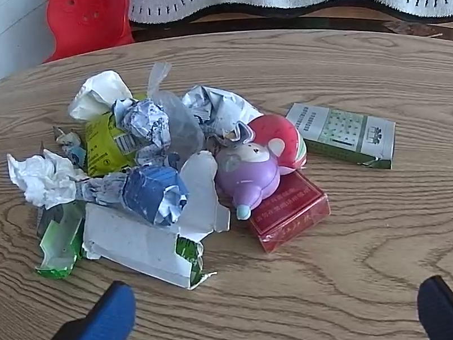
The straight-line distance between the purple toy seen at column 248, row 176 and the green-white box seen at column 354, row 137 is 12.5 cm.
The real-world width of the purple toy seen at column 248, row 176 is close to 4.1 cm.
Given the green-white box seen at column 354, row 137 and the red box seen at column 298, row 203, the farther one from the lens is the green-white box.
